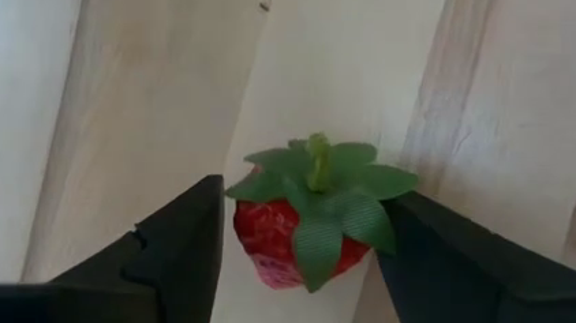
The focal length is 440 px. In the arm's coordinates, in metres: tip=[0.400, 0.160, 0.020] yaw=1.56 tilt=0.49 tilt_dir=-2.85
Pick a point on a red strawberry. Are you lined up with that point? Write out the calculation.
Red strawberry: at (264, 221)
Spot straight below the gripper: (298, 194)
Offset right in the picture ~ -0.006 m
Offset up in the picture ~ -0.005 m
Picture right, in the arm's axes = (cos(yaw), sin(yaw)) = (cos(1.56), sin(1.56)) = (0.011, 1.000)
Picture up, in the arm's axes = (-sin(yaw), cos(yaw)) = (-1.000, 0.011)
Move = offset right * picture right + offset up * picture up = -0.006 * (0.011, 1.000) + (-0.005) * (-1.000, 0.011) = (0.005, -0.006) m
New position = tip + move = (0.400, 0.160) + (0.005, -0.006) = (0.405, 0.154) m
Distance to move = sqrt(0.005**2 + (-0.006)**2) = 0.008 m
Lined up (within 0.02 m)? 0.008 < 0.02, so yes
